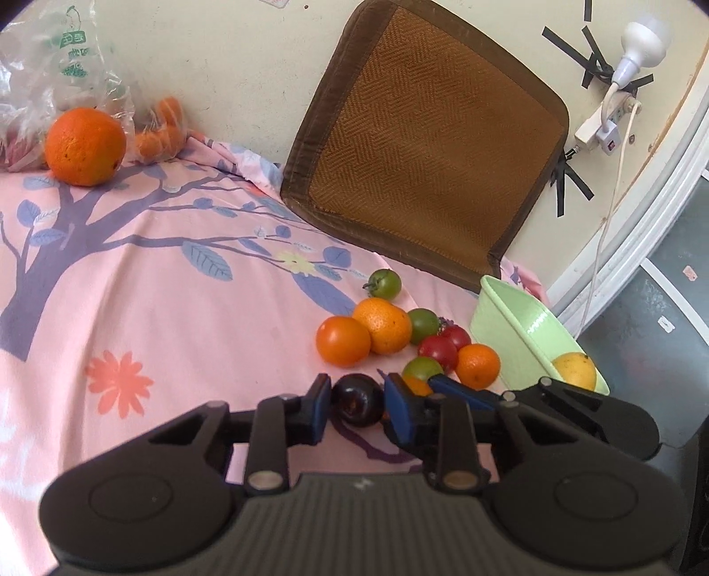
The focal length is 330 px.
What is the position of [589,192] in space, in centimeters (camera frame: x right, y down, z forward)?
(45.4, -22.7, 52.3)

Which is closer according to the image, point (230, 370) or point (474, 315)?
point (230, 370)

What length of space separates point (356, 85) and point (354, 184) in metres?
0.13

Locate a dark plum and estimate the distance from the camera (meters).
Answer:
(356, 400), 0.145 meters

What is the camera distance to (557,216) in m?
0.55

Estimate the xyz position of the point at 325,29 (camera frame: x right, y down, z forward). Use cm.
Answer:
(-4.3, -31.2, 27.5)

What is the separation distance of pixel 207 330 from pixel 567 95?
1.906ft

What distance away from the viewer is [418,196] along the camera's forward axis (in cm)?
43.8

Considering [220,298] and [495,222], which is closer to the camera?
[220,298]

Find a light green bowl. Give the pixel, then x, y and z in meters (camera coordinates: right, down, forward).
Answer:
(514, 323), at (0.137, 0.016, 0.278)

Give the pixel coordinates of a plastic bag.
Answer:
[53, 75]

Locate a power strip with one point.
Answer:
[589, 131]

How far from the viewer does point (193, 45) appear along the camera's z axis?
24.6 cm

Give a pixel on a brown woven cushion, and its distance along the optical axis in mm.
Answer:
(425,146), 391 mm

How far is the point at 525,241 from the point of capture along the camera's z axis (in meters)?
0.57

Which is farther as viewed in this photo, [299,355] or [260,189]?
[260,189]

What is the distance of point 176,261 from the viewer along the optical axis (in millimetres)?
183

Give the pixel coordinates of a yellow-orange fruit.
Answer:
[574, 370]

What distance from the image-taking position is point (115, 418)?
9.9 centimetres

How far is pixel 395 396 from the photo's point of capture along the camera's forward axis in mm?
129

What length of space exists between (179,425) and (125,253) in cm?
13.7

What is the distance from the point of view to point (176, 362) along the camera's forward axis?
0.446 ft

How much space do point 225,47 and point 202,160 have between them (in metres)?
0.14
